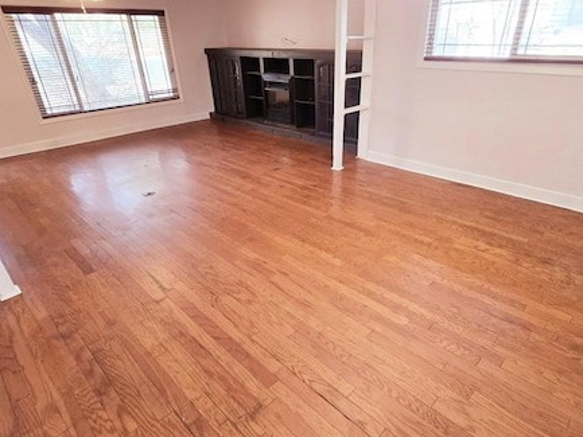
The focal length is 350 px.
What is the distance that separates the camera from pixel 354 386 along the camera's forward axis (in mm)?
1594

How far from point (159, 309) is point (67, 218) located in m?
1.80

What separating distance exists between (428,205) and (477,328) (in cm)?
163

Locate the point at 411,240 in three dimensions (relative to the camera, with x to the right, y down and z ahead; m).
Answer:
(0.97, 0.18, 2.73)

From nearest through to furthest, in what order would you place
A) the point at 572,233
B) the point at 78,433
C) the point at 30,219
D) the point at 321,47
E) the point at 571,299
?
the point at 78,433, the point at 571,299, the point at 572,233, the point at 30,219, the point at 321,47

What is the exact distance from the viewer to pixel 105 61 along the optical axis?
581cm

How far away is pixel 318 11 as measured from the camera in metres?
5.10

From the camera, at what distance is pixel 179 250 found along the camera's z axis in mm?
2743

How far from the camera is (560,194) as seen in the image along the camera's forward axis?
3068 millimetres

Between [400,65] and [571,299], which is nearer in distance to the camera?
[571,299]

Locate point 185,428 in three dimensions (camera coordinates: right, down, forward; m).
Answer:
(-0.44, 0.88, 1.48)

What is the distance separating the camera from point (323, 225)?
3.01 m

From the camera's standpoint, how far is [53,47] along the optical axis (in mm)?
5296

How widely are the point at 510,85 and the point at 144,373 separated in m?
3.63

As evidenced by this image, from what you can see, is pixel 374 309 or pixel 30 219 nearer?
pixel 374 309

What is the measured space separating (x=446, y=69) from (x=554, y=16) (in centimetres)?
93

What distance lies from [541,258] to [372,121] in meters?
2.55

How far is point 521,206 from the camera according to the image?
3153 mm

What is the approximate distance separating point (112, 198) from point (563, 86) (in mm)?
4312

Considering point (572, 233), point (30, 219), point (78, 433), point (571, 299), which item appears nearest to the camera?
point (78, 433)

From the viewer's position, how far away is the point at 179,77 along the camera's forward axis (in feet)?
21.7

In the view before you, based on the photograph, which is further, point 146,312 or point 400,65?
point 400,65

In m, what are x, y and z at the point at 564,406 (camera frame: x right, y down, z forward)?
(1.21, 0.83, 1.43)
